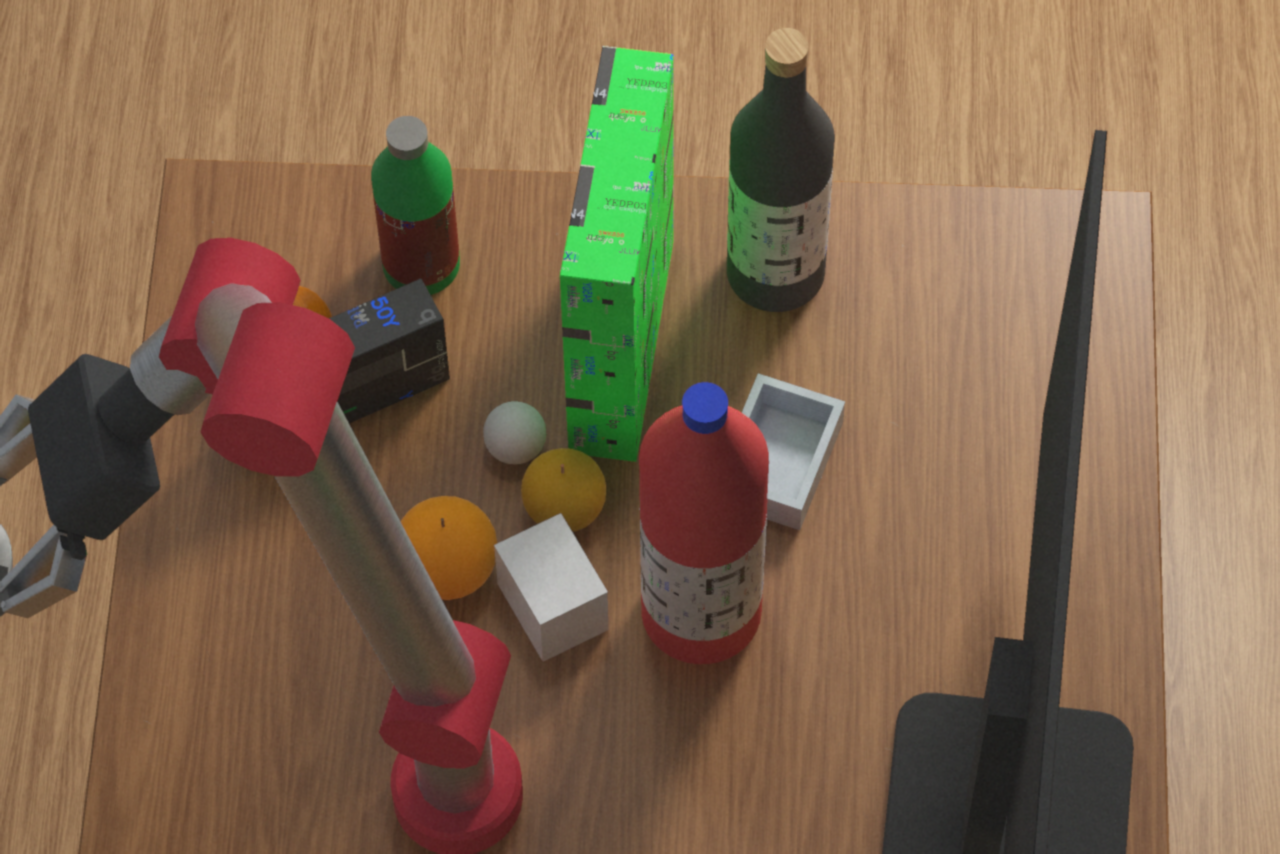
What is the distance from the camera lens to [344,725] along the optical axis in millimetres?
2671

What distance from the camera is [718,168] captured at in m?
3.722

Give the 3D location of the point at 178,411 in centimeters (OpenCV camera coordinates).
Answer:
(-29.5, -1.0, 237.9)

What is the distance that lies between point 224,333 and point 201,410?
572 millimetres

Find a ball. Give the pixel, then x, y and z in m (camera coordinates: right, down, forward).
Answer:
(514, 432), at (-0.092, 0.004, 2.735)

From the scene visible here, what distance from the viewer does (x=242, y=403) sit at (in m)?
2.122

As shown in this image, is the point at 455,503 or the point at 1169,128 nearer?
the point at 455,503

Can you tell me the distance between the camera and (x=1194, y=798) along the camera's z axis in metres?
3.391

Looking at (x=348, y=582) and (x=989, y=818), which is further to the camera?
(x=989, y=818)

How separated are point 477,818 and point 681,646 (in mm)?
199

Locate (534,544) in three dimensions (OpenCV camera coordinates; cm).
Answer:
(-7.6, 8.4, 267.0)

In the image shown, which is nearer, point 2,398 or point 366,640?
point 366,640

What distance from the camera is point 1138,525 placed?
2745mm

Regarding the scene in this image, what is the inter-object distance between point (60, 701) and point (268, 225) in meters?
0.746

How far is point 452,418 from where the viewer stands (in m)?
2.792

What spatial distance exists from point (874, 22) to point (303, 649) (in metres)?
1.338

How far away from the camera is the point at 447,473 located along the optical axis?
276.9 cm

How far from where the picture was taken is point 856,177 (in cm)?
371.6
